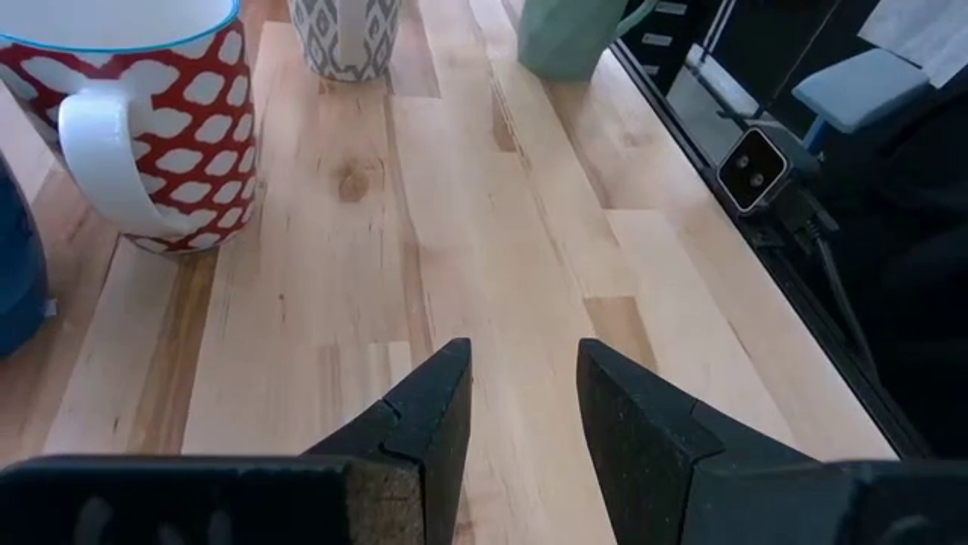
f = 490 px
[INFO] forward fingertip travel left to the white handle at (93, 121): 2.3 inches
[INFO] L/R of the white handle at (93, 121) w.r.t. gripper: left
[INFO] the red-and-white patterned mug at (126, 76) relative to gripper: 5.0 inches to the left, then 2.5 inches up, then 2.9 inches forward
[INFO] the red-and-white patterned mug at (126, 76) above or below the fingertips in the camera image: above
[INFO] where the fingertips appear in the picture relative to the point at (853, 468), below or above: above
